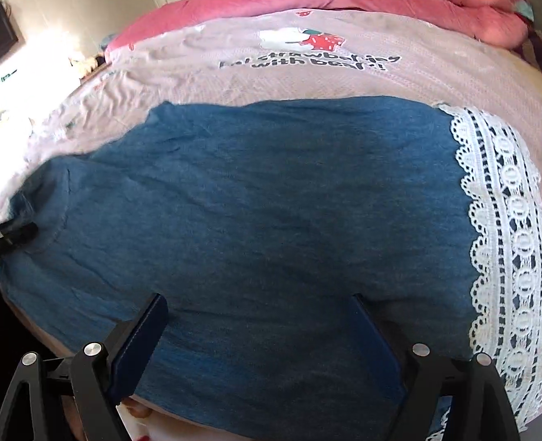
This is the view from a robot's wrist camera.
<question>depth of point x=390, y=343
Use inches.</question>
<answer>3 inches</answer>
<question>So which is further, point x=462, y=161 or point x=184, y=115?
A) point x=184, y=115
B) point x=462, y=161</question>
<answer>A) point x=184, y=115</answer>
<question>camera to point x=360, y=301 distance pls
A) 1 inch
B) 4 inches
C) 2 inches</question>
<answer>B) 4 inches</answer>
<question>Point x=222, y=311 and point x=214, y=163: which of them is farther from the lens?
A) point x=214, y=163
B) point x=222, y=311</question>
<answer>A) point x=214, y=163</answer>
<question>Find the distance between point x=360, y=301 and point x=390, y=343. Use inches.</question>
<answer>1 inch</answer>
<question>Tell me how far into the scene point x=108, y=307 sits, measured from the camera.
A) 11 inches
B) 23 inches
C) 48 inches
D) 5 inches</question>
<answer>D) 5 inches</answer>
